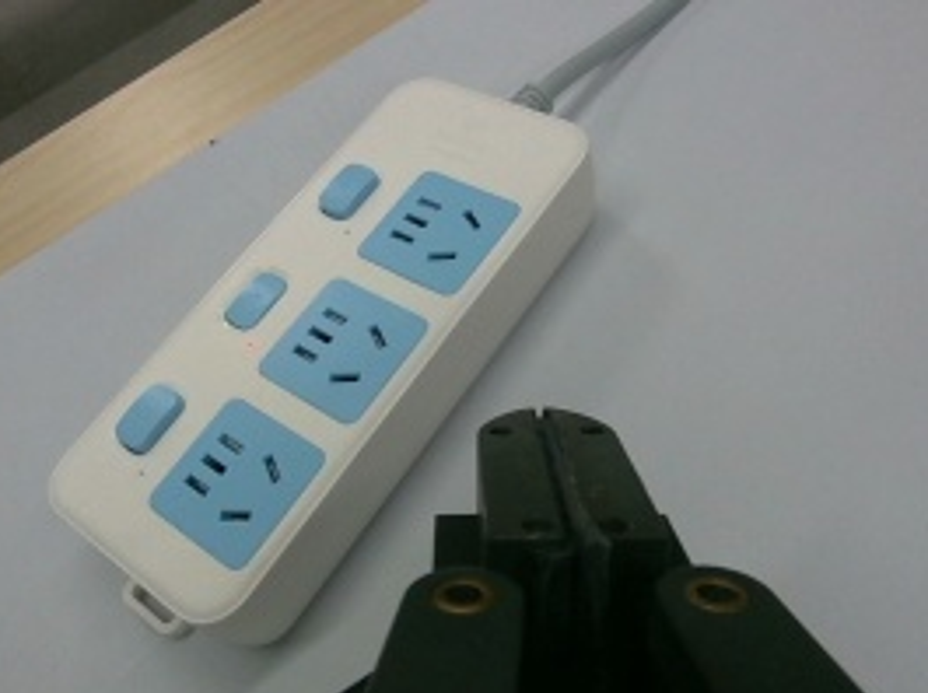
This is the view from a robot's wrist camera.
1. In three-dimensional space, how far apart are the blue button at (148, 421) and the white power strip at (225, 481) in inches? Return JSON.
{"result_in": 1.1}
2. length the white power strip at (225, 481) please
Give it in inches. Return JSON.
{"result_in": 6.9}
3. If I'm looking through this camera, how far away is the white power strip at (225, 481) in inches? Return JSON.
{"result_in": 7.2}
4. How far does the camera sit from the blue button at (148, 421) in inches? Return JSON.
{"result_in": 7.5}
